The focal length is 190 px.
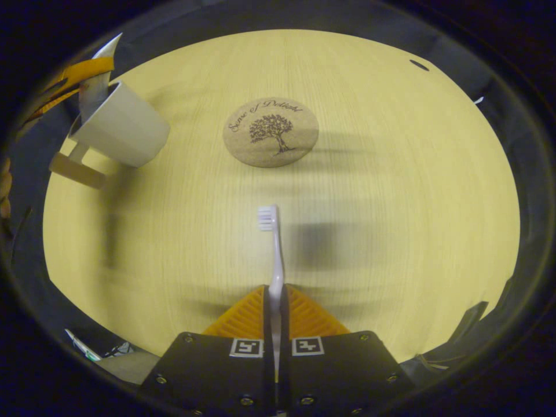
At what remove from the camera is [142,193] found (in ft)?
0.582

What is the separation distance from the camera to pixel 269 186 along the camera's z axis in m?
0.160

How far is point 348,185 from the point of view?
0.152 m

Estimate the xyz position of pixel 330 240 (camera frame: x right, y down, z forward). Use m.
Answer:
(0.041, 0.027, 0.143)

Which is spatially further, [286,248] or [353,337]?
[286,248]

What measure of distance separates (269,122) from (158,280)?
0.699 feet

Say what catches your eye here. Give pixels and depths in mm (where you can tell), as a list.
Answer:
- toothbrush (278, 271): 139 mm
- cup (122, 130)
- table (397, 174): 148 mm
- coaster (270, 132): 175 mm

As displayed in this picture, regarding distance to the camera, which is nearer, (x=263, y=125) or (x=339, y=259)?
(x=339, y=259)

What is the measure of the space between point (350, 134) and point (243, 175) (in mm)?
113

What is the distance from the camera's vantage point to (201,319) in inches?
5.34

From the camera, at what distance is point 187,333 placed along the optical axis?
0.064m

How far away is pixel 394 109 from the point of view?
0.557 ft

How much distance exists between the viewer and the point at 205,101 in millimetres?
206

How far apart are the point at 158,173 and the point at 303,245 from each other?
0.574 feet

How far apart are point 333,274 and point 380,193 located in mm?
85

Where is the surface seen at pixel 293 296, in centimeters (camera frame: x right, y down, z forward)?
(1.2, 6.8, 11.9)

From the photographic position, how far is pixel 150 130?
0.153 m

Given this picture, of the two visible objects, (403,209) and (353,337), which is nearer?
(353,337)
